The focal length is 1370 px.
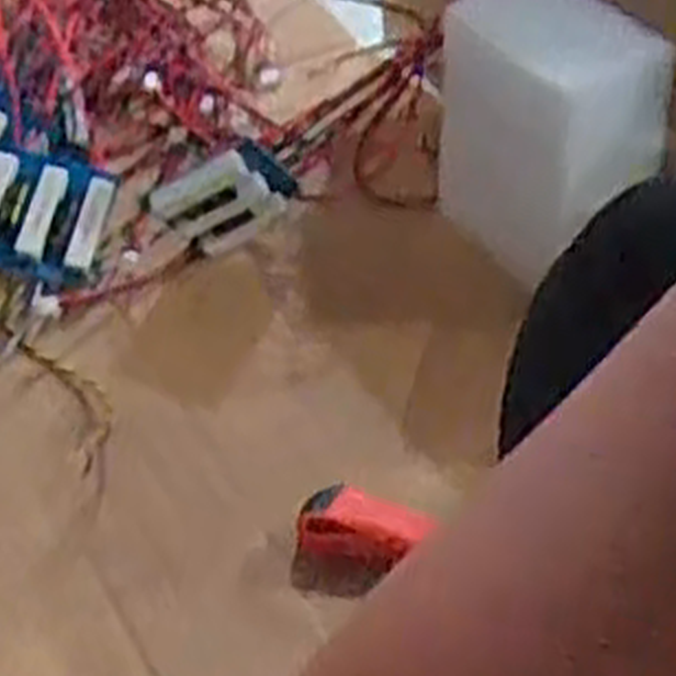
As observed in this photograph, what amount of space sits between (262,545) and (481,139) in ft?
0.891

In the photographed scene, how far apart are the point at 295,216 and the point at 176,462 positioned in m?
0.184

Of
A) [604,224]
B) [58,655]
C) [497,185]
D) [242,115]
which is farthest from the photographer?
[242,115]

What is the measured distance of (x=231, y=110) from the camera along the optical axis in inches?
37.51

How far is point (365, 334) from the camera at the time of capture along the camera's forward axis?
788 mm

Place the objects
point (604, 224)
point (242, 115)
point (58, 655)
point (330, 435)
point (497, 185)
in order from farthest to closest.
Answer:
point (242, 115)
point (497, 185)
point (330, 435)
point (58, 655)
point (604, 224)

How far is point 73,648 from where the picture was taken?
2.113 feet

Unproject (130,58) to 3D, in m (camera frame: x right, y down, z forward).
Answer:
(-0.147, -0.198, 0.966)

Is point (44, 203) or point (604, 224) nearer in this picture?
point (604, 224)

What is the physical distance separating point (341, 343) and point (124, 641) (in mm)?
216

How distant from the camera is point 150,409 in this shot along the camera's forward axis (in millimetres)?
757

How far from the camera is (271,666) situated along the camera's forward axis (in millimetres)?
645

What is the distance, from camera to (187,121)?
3.105 feet

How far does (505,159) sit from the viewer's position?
2.615 feet

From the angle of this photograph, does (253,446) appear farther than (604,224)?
Yes

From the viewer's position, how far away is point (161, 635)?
2.148 ft

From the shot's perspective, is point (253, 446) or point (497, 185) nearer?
point (253, 446)

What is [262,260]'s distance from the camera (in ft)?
2.741

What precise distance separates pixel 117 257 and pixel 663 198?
40.5 cm

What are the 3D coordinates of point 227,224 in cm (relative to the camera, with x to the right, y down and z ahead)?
(-6.7, -6.8, 82.5)

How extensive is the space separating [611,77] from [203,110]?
1.119 feet

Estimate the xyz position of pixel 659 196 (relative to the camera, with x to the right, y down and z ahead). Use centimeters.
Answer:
(11.9, -5.2, 50.8)

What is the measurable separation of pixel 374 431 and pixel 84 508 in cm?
15.7
